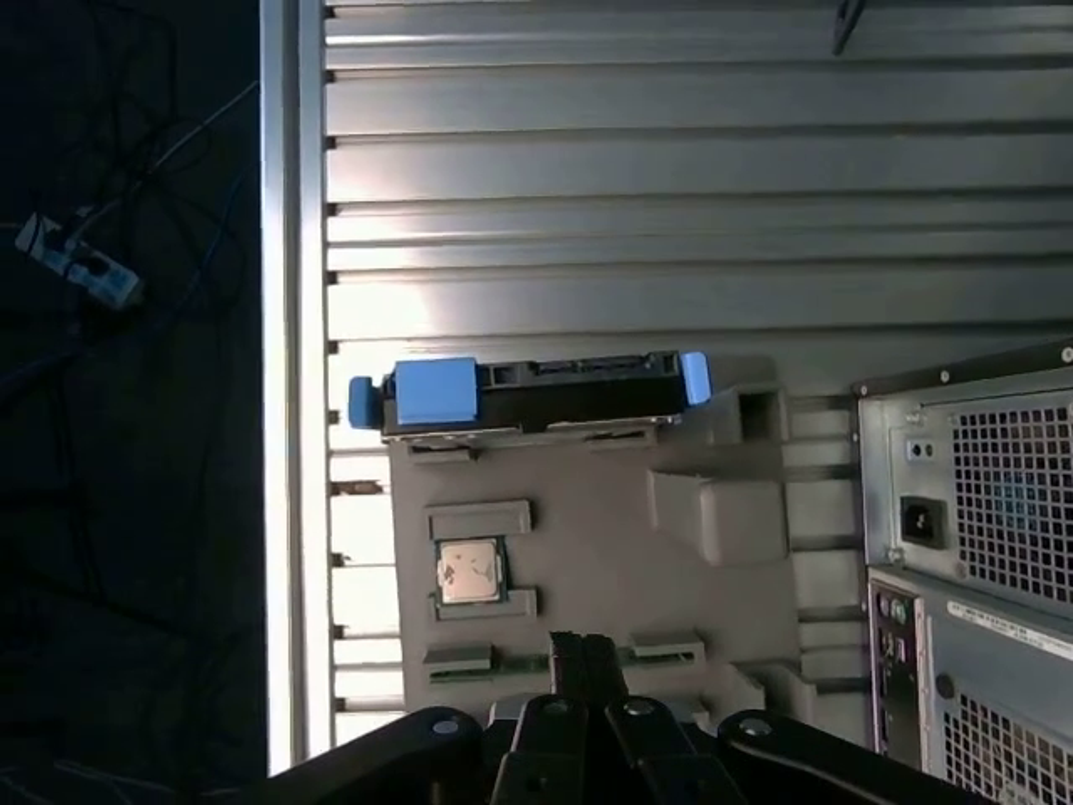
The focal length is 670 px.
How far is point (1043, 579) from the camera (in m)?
0.255
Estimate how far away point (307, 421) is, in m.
0.372
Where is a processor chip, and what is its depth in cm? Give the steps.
Pixel: (466, 562)
Edge pixels: (437, 573), (502, 569)
Span in pixels = √((502 - 437)² + (573 - 569)²) = 65 px
True span ≈ 3.5 cm
Depth = focal length · true span / span in pixels = 670 · 3.5 / 65 = 36.1 cm
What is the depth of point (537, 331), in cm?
37.6
